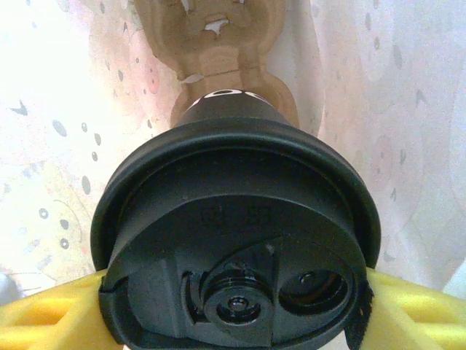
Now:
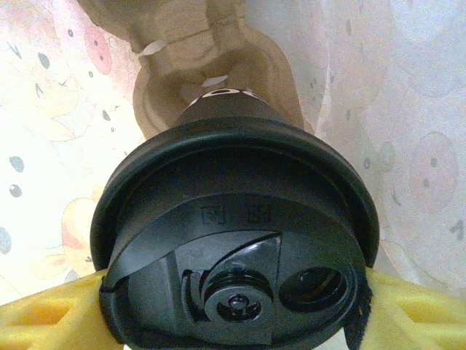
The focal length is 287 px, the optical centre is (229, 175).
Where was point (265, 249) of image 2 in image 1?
moved
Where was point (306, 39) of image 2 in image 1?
[308, 83]
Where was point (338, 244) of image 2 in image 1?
on the gripper
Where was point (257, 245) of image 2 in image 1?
moved
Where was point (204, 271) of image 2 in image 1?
moved
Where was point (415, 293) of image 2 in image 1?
on the gripper
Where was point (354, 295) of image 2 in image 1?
on the gripper
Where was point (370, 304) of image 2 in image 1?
on the gripper
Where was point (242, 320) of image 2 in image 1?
moved
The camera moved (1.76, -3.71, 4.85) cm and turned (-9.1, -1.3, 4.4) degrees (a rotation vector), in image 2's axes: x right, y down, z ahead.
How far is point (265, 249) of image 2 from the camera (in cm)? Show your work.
Match in image 1: it moved, so can't triangulate
Depth by eye ≈ 6.8 cm
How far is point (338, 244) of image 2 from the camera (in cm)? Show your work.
Match in image 1: it moves with the camera, so can't triangulate
Depth by eye ≈ 7.1 cm
